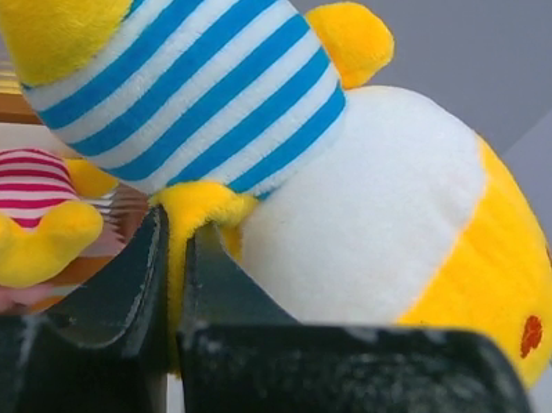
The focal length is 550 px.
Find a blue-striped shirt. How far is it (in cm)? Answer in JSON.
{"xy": [213, 86], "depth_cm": 13.1}
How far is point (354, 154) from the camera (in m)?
0.143
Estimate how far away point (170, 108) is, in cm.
13.0
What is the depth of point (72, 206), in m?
0.377
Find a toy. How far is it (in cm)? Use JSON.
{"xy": [161, 55], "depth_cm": 12.7}
